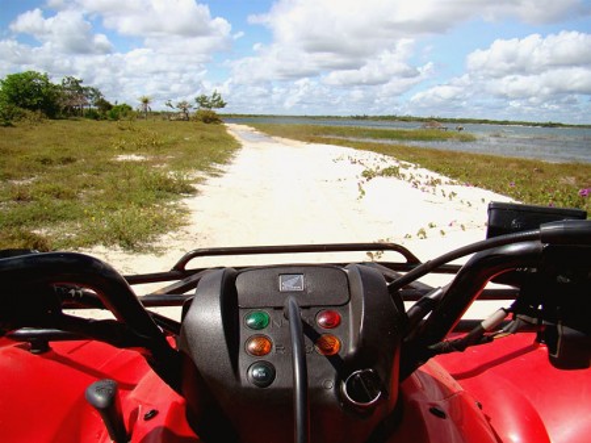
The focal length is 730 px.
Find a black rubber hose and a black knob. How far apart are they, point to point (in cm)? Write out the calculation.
Black rubber hose: at (461, 254), depth ≈ 77.1 cm
Black knob: at (363, 388), depth ≈ 76.2 cm
Difference across the image ≈ 17.6 cm
Depth difference = 77.1 - 76.2 = 0.9 cm
Total distance = √(difference across the image² + depth difference²) = √(17.6² + 0.9²) = 17.6 cm
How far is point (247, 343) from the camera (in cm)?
77.8
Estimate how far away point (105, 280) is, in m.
0.76
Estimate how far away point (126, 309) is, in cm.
77.0
